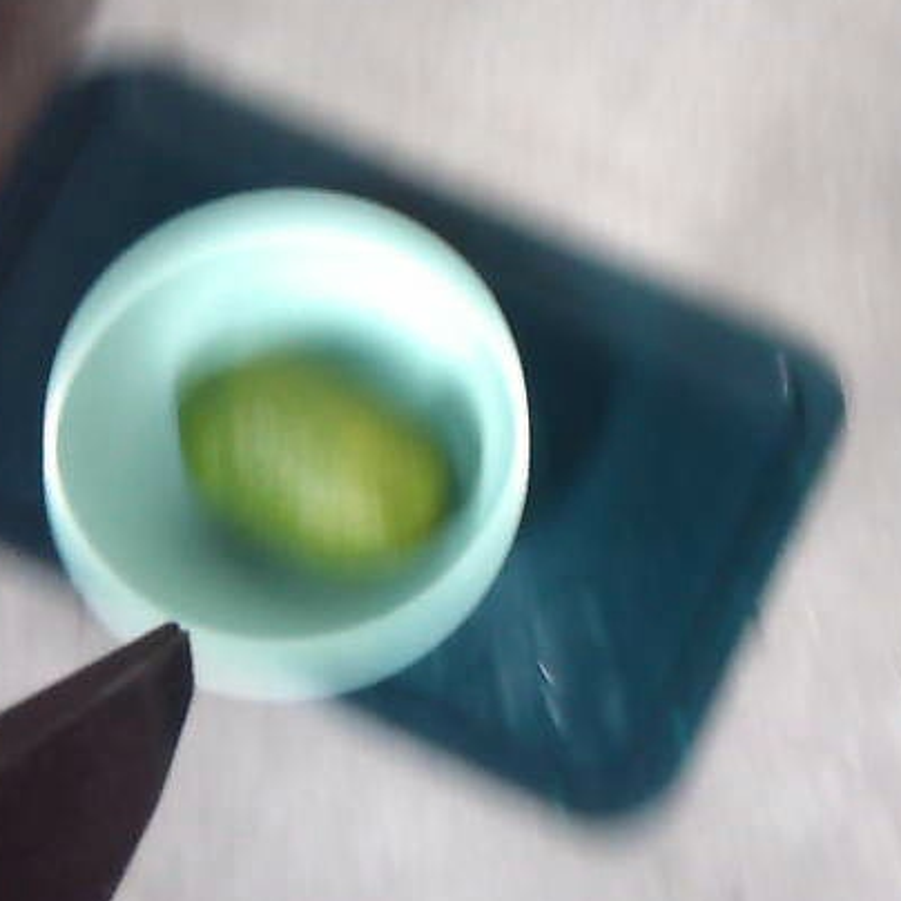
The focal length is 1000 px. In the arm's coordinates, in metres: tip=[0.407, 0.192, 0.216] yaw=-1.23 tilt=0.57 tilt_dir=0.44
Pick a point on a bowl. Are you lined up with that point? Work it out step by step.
Bowl: at (128, 349)
Where the gripper would land: (590, 629)
Error right in the picture ≈ -0.114 m
Error up in the picture ≈ 0.068 m
Picture right, in the arm's axes = (cos(yaw), sin(yaw)) = (cos(-1.23), sin(-1.23)) = (0.334, -0.942)
Picture up, in the arm's axes = (-sin(yaw), cos(yaw)) = (0.942, 0.334)
Move = error right × picture right + error up × picture up = -0.114 × (0.334, -0.942) + 0.068 × (0.942, 0.334) = (0.026, 0.130) m
Goal = tip + move = (0.407, 0.192) + (0.026, 0.130) = (0.433, 0.322) m
Distance to move = √(0.026² + 0.130²) = 0.133 m
Lined up (within 0.02 m)? 0.133 ≥ 0.02, so no
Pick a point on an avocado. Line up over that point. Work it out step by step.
Avocado: at (315, 467)
Where the gripper would land: (590, 629)
Error right in the picture ≈ -0.069 m
Error up in the picture ≈ 0.040 m
Picture right, in the arm's axes = (cos(yaw), sin(yaw)) = (cos(-1.23), sin(-1.23)) = (0.334, -0.942)
Picture up, in the arm's axes = (-sin(yaw), cos(yaw)) = (0.942, 0.334)
Move = error right × picture right + error up × picture up = -0.069 × (0.334, -0.942) + 0.040 × (0.942, 0.334) = (0.015, 0.078) m
Goal = tip + move = (0.407, 0.192) + (0.015, 0.078) = (0.422, 0.270) m
Distance to move = √(0.015² + 0.078²) = 0.079 m
Lined up already (within 0.02 m)? 0.079 ≥ 0.02, so no
